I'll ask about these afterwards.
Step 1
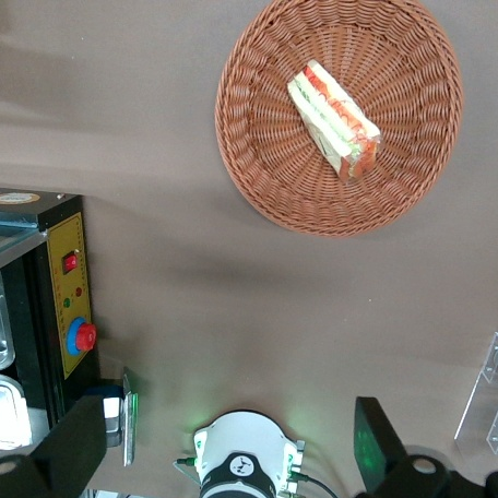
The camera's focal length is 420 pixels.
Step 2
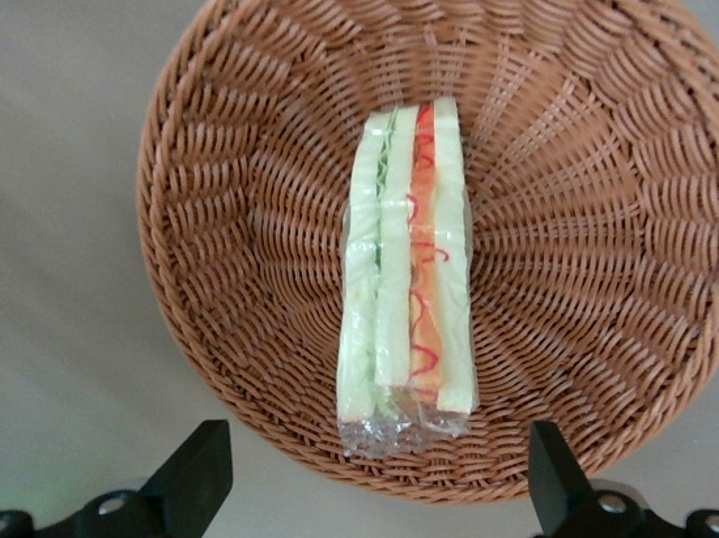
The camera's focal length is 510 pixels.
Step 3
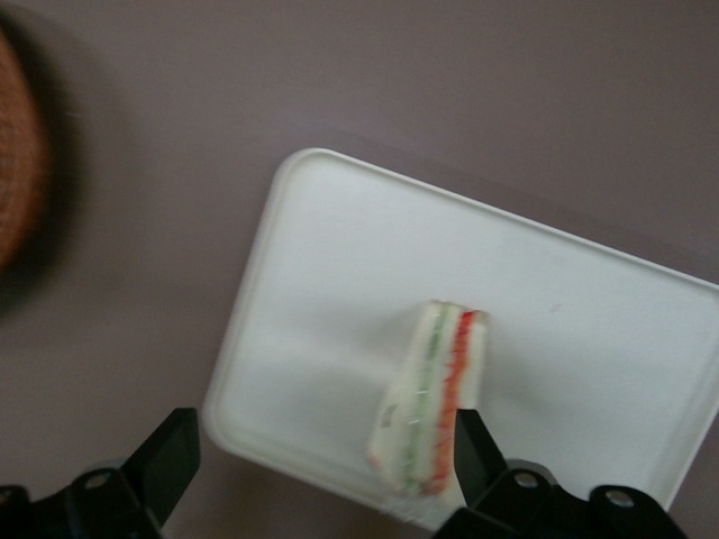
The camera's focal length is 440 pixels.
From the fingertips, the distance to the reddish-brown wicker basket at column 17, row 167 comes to 31 cm.
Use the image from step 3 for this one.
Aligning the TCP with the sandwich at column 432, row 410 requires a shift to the right.
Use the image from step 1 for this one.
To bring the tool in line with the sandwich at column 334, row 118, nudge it right.
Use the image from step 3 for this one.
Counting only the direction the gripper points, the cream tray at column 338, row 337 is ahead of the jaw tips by 19 cm.
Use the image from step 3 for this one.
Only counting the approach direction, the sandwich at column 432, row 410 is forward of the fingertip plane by 14 cm.
